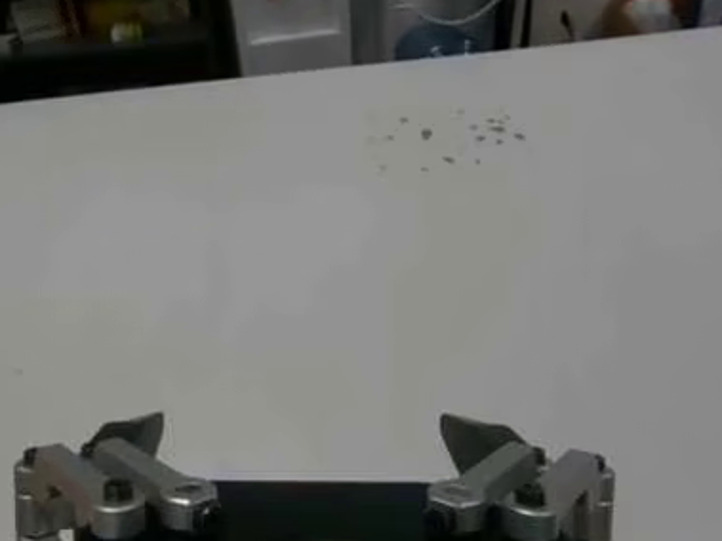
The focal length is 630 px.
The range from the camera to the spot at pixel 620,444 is eleven inches.
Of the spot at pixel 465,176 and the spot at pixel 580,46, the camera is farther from the spot at pixel 580,46.
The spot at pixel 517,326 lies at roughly fourteen inches from the camera.
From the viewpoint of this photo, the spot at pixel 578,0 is eighty inches away.
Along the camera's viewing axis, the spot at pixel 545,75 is twenty-three inches out.
